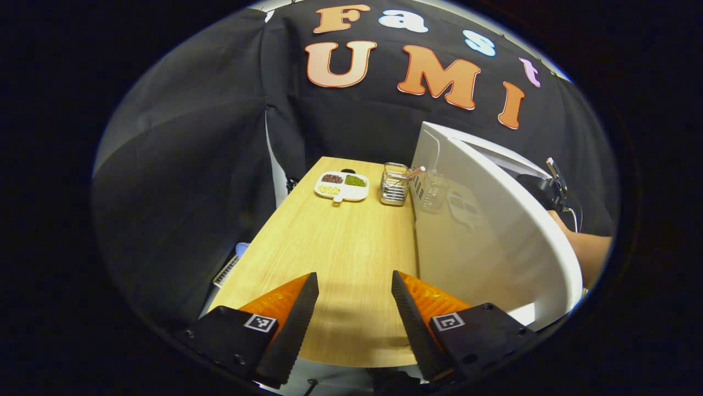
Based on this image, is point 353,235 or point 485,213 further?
point 353,235

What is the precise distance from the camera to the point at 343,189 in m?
0.54

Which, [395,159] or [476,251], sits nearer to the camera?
[476,251]

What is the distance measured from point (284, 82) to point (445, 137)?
0.78 m

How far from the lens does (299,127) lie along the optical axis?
817mm

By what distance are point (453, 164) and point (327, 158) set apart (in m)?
0.63

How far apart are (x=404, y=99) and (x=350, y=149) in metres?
0.38

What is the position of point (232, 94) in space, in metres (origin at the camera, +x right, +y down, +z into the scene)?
(-0.464, -0.467, 0.442)

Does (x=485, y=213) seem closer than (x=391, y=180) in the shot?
Yes

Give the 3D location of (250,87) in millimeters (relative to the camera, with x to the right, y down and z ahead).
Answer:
(-435, -548, 506)

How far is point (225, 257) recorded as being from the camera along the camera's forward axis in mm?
696

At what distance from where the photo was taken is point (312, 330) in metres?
0.20

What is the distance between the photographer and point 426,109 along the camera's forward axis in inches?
24.05

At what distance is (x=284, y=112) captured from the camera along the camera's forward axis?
0.73 meters

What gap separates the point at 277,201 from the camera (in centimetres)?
106.7

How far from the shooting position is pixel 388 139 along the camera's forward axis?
0.75 meters

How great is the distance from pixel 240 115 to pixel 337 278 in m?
0.76

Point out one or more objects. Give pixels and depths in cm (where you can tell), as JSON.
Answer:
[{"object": "open door", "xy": [483, 230], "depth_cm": 15.0}, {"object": "wire basket", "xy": [394, 185]}, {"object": "wooden table", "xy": [340, 247], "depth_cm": 35.9}]
